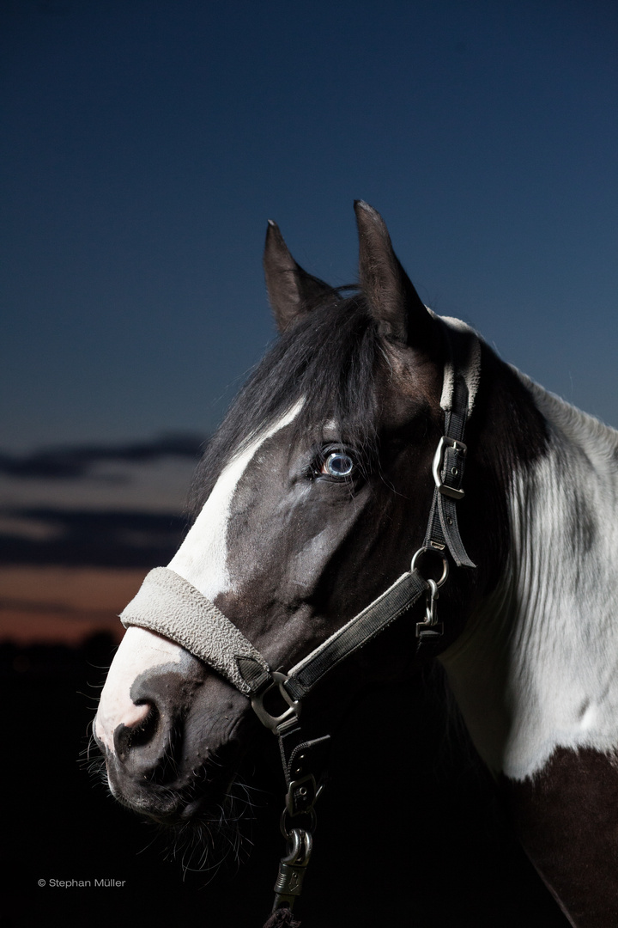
Q: Are the camera and the metal buckle located at [440, 465] separated by more than 200 cm? Yes or no?
A: no
Q: Estimate how far from the lens the spot at pixel [448, 376] is. A rough figure will do.
A: 93 cm
Q: Is the spot at pixel [410, 515] more distant from the camera than 40 cm? Yes or no?
A: yes
Q: Under 160 cm from the camera, the spot at pixel [403, 369]? Yes or no?
A: yes
